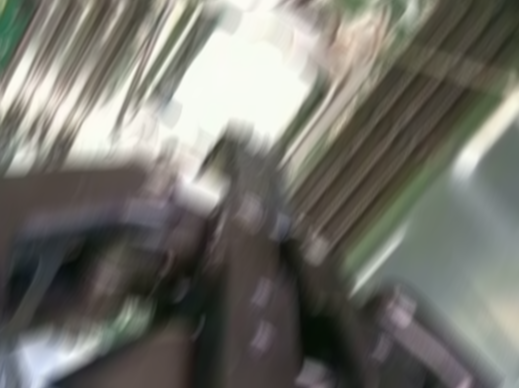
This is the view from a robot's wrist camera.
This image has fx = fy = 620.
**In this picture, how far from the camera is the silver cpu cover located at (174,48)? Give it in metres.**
0.220 m

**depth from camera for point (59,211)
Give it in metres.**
0.089 m

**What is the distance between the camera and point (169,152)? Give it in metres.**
0.237 m

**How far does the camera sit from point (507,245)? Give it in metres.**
0.217 m

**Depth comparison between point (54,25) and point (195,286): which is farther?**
Point (54,25)

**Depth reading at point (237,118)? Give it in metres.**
0.231 m

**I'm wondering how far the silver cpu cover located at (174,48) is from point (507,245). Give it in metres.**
0.134 m

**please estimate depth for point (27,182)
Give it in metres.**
0.091 m

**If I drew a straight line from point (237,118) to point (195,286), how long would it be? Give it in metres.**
0.136 m

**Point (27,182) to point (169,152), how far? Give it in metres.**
0.147 m

